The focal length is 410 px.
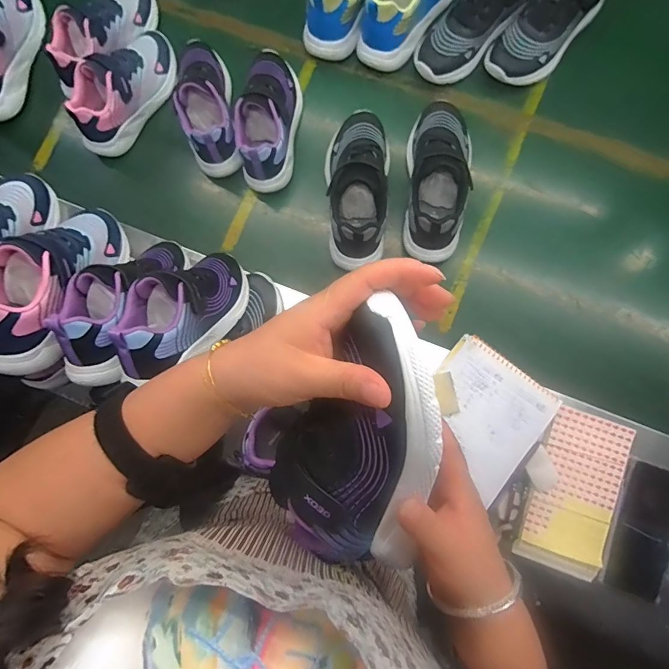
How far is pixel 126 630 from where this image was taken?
0.176 meters

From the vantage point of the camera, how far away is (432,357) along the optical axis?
572mm

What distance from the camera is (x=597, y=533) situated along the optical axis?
51.9cm

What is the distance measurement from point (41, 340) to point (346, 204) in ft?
1.301

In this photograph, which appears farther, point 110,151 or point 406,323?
point 110,151

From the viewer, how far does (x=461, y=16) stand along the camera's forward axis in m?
0.589

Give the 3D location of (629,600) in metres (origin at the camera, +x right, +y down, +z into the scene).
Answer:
(0.381, 0.343, 0.535)

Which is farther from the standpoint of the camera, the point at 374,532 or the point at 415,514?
the point at 374,532

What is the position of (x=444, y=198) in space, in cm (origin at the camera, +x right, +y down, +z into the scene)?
(15.3, -18.8, 57.3)

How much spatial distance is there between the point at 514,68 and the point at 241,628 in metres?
0.738

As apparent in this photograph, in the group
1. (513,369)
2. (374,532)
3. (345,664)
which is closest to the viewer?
(345,664)

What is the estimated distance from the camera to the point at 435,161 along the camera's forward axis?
0.522m

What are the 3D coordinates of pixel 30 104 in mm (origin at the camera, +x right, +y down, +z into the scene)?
(-508, -384, 692)

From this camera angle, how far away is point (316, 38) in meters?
0.630

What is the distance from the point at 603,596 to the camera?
0.549 m

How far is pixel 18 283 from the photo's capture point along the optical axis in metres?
0.453

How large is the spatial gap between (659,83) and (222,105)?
34.32 inches

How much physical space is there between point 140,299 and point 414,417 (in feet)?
1.137

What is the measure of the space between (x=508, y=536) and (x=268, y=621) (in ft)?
1.415

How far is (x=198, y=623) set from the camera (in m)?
0.186

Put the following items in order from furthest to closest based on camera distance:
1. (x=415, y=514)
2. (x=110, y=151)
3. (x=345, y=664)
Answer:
1. (x=110, y=151)
2. (x=415, y=514)
3. (x=345, y=664)

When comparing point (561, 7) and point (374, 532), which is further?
point (561, 7)

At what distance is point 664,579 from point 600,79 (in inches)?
37.16
